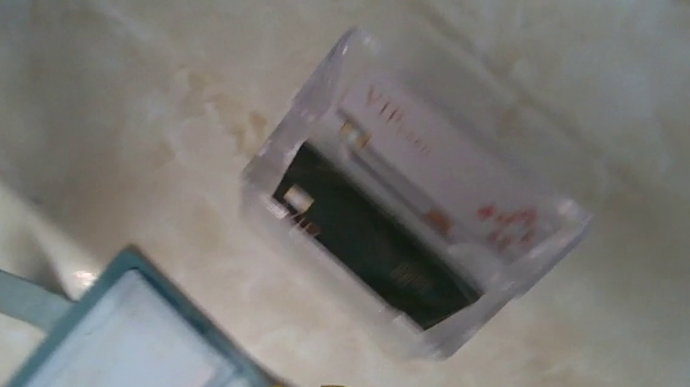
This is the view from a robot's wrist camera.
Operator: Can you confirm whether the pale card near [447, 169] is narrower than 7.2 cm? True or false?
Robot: true
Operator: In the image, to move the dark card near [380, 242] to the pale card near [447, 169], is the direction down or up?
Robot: up
